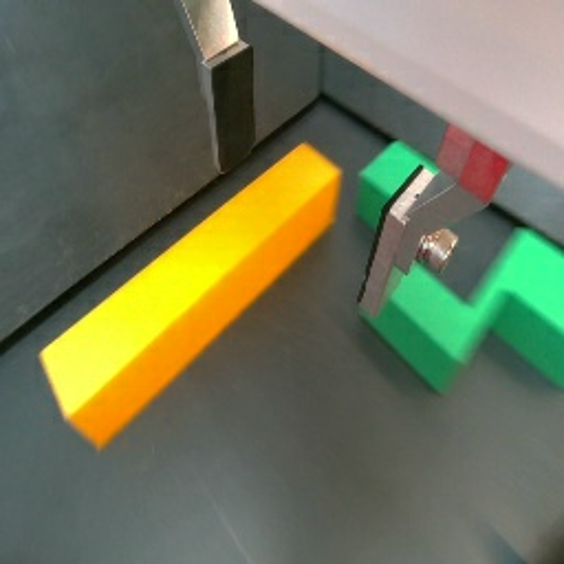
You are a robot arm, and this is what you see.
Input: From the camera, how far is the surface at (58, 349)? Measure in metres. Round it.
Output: 0.18
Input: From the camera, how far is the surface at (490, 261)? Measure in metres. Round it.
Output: 0.25
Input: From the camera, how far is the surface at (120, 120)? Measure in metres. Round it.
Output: 0.25
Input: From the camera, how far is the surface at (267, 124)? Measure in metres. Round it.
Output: 0.31
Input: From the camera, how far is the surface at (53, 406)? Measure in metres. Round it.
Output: 0.20
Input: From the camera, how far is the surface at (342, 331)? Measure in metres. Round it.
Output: 0.22
